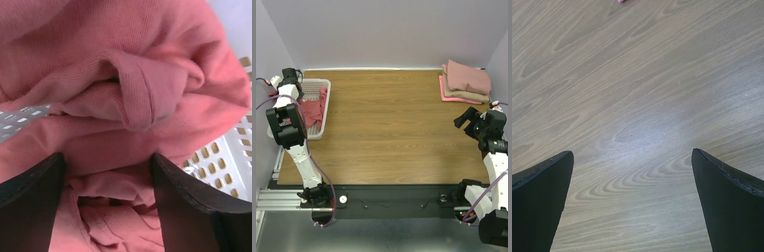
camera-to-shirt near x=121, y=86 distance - 10.3 centimeters
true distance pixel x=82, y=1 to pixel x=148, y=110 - 5.3 centimeters
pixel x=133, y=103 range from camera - 10.4 centimeters
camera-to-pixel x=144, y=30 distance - 10.7 centimeters
